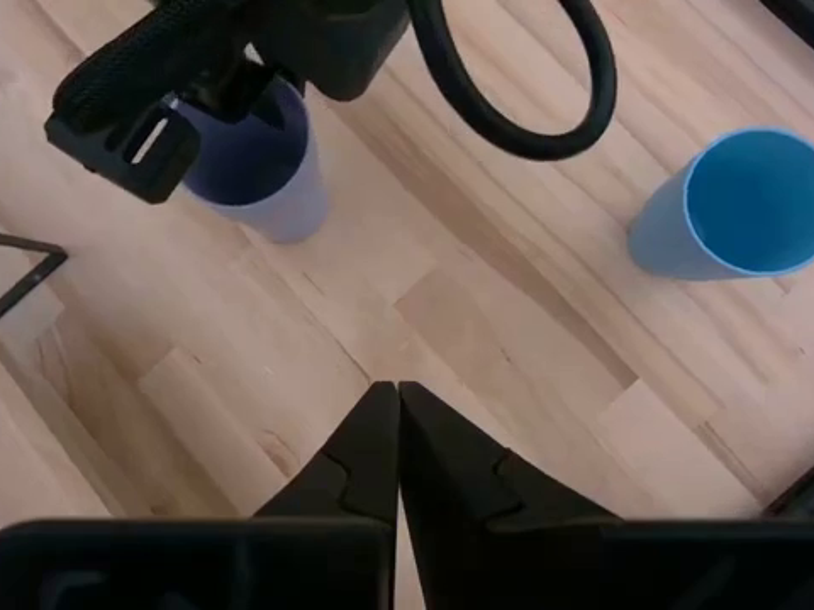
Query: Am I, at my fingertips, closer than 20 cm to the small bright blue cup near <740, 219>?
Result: No.
